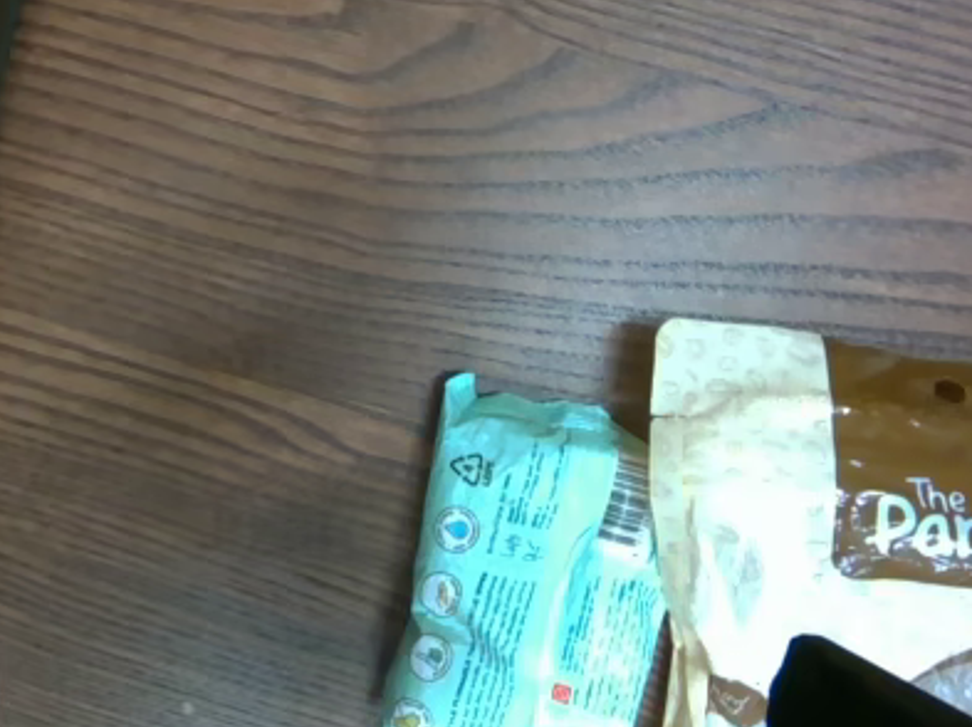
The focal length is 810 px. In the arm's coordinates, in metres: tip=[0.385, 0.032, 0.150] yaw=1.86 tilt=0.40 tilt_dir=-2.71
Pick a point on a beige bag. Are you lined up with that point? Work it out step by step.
Beige bag: pixel (906, 500)
Spot straight below the gripper: (395, 469)
Gap right in the image ≈ 0.129 m
Gap up in the image ≈ 0.001 m
Image right, in the arm's axes = (cos(yaw), sin(yaw)) = (cos(1.86), sin(1.86)) = (-0.285, 0.958)
Image up, in the arm's axes = (-sin(yaw), cos(yaw)) = (-0.958, -0.285)
Move = gap right × image right + gap up × image up = 0.129 × (-0.285, 0.958) + 0.001 × (-0.958, -0.285) = (-0.038, 0.123) m
Goal = tip + move = (0.385, 0.032) + (-0.038, 0.123) = (0.347, 0.155) m
Distance to move = √((-0.038)² + 0.123²) = 0.129 m
Lined up (within 0.02 m)? 0.129 ≥ 0.02, so no
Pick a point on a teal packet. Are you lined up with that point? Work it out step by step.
Teal packet: pixel (523, 663)
Spot straight below the gripper: (395, 469)
Gap right in the image ≈ 0.037 m
Gap up in the image ≈ -0.051 m
Image right, in the arm's axes = (cos(yaw), sin(yaw)) = (cos(1.86), sin(1.86)) = (-0.285, 0.958)
Image up, in the arm's axes = (-sin(yaw), cos(yaw)) = (-0.958, -0.285)
Move = gap right × image right + gap up × image up = 0.037 × (-0.285, 0.958) + (-0.051) × (-0.958, -0.285) = (0.038, 0.050) m
Goal = tip + move = (0.385, 0.032) + (0.038, 0.050) = (0.423, 0.082) m
Distance to move = √(0.038² + 0.050²) = 0.063 m
Lined up (within 0.02 m)? 0.063 ≥ 0.02, so no
